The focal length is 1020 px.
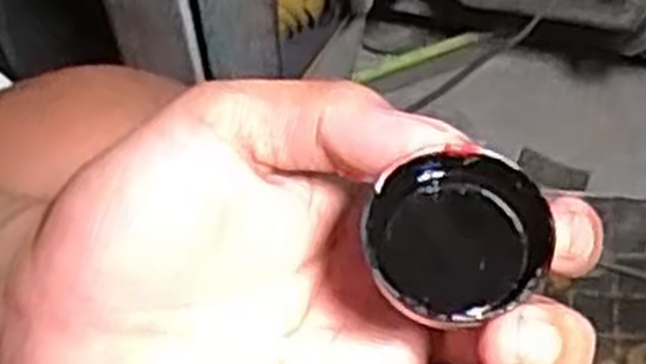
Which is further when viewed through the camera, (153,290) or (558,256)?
(153,290)

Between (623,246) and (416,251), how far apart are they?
61.0 centimetres

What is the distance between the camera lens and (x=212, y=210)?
0.780 feet

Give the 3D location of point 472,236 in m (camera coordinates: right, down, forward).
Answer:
(0.032, 0.011, 0.217)

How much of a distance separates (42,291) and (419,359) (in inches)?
3.58

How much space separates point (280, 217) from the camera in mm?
248

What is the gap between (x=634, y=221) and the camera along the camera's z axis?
2.567 ft

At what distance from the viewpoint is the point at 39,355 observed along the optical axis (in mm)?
241

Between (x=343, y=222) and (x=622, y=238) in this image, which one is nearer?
(x=343, y=222)

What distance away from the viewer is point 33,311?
24.4cm

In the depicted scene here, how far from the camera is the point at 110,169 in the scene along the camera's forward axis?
0.783ft

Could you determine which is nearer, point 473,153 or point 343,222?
point 473,153

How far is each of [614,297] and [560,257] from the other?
565 millimetres

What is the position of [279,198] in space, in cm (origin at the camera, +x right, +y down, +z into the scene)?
(-1.1, 0.4, 24.6)

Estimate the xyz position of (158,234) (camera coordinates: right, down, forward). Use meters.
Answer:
(-0.038, 0.012, 0.235)

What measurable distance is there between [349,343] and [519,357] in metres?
0.056

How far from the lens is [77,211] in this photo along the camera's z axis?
0.239 m

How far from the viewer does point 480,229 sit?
218 mm

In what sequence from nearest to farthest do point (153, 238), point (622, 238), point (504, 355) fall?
point (504, 355), point (153, 238), point (622, 238)

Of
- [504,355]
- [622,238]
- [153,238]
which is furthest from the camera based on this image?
[622,238]

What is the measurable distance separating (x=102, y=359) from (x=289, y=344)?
1.77 inches

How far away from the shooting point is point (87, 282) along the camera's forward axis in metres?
0.237
